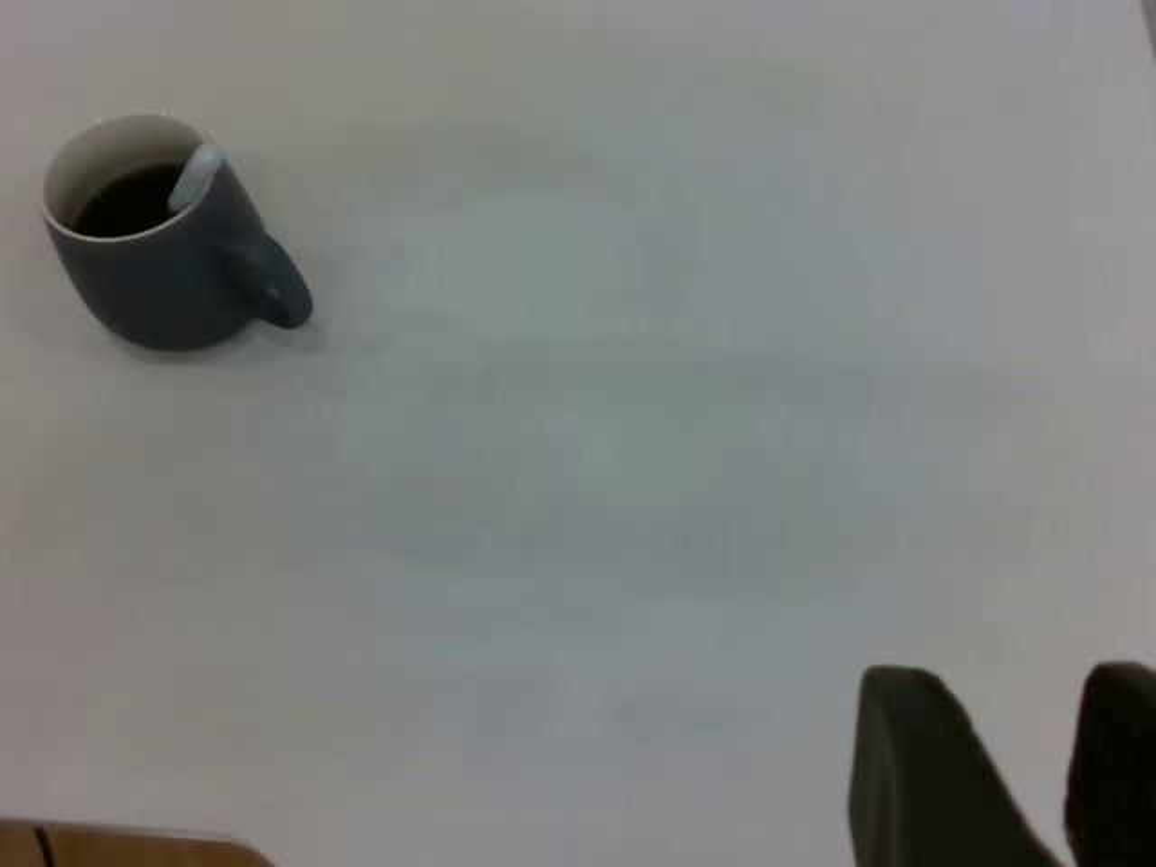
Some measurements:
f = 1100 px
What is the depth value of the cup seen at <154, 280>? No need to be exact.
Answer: 56 cm from the camera.
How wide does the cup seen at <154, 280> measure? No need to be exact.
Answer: Maybe 11 cm.
